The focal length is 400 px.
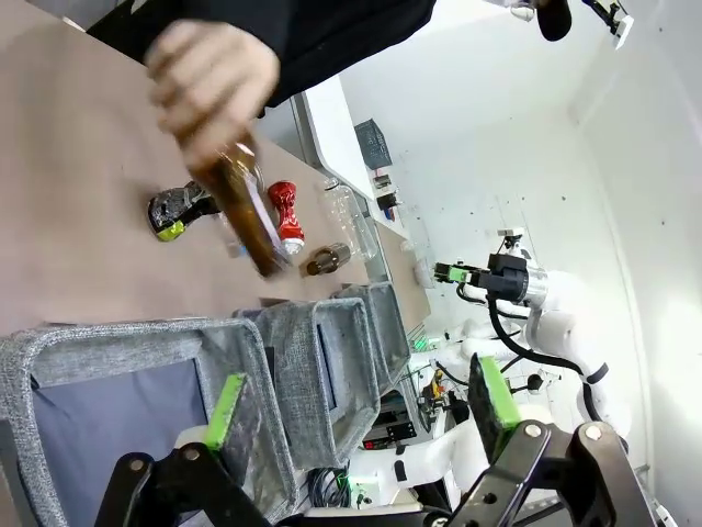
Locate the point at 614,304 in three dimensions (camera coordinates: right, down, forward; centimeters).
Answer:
(224.6, 29.9, 287.5)

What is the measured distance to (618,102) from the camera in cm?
229.0

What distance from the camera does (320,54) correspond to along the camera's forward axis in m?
0.64

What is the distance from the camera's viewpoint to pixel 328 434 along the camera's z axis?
458mm

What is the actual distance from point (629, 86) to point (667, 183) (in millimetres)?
735

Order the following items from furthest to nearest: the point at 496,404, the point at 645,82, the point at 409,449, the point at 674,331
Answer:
the point at 674,331
the point at 645,82
the point at 409,449
the point at 496,404

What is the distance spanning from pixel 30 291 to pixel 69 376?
0.243 feet

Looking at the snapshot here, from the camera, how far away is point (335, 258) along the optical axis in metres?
0.81

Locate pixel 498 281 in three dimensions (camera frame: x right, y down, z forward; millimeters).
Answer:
(277, 22, 718)

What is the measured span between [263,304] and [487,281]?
0.41 meters

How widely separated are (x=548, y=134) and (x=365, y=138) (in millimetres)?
1992

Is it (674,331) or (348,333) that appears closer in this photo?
(348,333)

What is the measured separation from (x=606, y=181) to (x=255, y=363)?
11.087 feet

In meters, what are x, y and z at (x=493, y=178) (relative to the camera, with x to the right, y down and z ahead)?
(1.215, -0.786, 3.222)

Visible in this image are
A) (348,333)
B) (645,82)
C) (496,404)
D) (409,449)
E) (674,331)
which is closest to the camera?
(496,404)

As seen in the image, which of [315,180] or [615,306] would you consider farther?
[615,306]

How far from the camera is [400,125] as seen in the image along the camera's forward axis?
2934 millimetres

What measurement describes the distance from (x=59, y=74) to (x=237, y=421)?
40.4 centimetres

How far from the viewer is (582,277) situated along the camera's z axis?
2982 mm

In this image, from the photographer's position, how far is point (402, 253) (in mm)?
2413

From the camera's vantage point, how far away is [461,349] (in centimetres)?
195.6

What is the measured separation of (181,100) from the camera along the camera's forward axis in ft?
0.68
